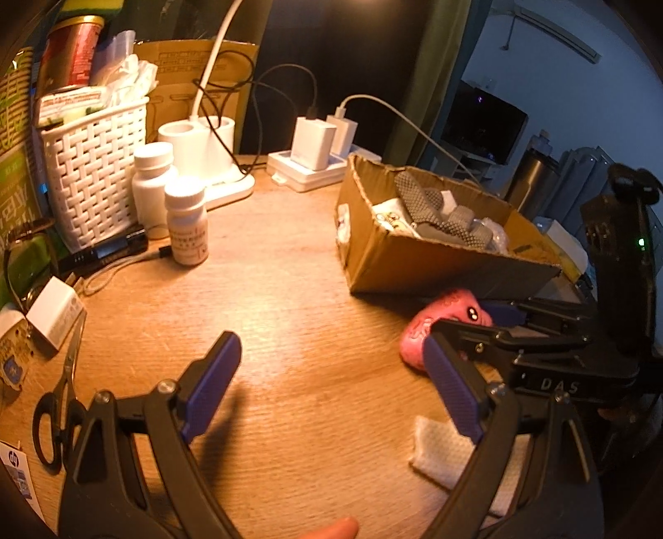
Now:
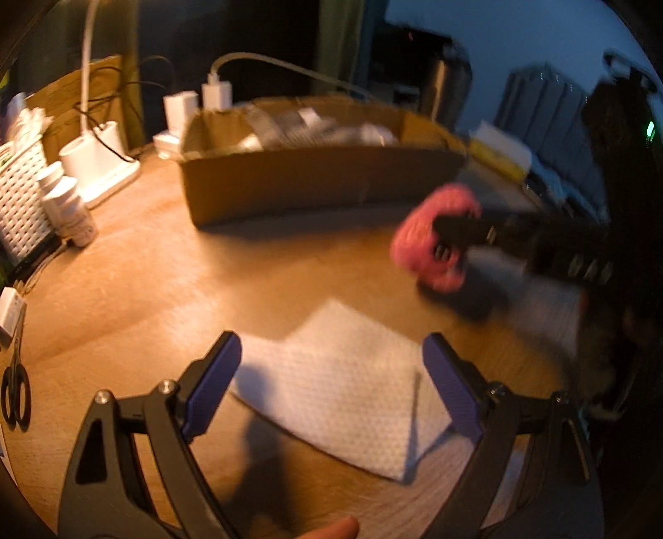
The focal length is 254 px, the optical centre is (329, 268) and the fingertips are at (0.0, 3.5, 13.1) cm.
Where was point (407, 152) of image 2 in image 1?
[528, 264]
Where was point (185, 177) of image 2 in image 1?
[382, 250]
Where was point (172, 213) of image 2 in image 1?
[313, 263]
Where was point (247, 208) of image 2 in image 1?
[407, 287]
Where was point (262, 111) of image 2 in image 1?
[415, 180]
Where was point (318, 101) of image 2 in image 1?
[455, 182]
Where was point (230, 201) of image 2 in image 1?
[400, 279]
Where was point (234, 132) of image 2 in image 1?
[378, 187]
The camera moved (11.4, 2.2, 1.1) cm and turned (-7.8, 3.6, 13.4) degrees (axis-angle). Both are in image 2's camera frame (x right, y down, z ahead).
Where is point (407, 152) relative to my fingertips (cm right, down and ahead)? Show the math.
Match in image 1: (528, 264)
Lens distortion: too large to triangulate
Estimated depth ≈ 18.2 cm
Right of the camera ≈ 6.3 cm
Down from the camera ≈ -9.3 cm
From the fingertips = (right, down, depth) - fingertips = (6.3, -9.3, 18.2) - (0.0, 3.5, 13.1) = (6.3, -12.8, 5.1) cm
Is that point where the fingertips would close? no
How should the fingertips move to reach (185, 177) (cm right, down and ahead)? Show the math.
Match in image 1: (382, 250)
Lens distortion: too large to triangulate
Estimated depth ≈ 14.3 cm
Right of the camera ≈ -9.6 cm
Down from the camera ≈ -6.1 cm
From the fingertips = (right, down, depth) - fingertips = (-9.6, -6.1, 14.3) - (0.0, 3.5, 13.1) = (-9.6, -9.6, 1.2) cm
Is that point where the fingertips would close? no
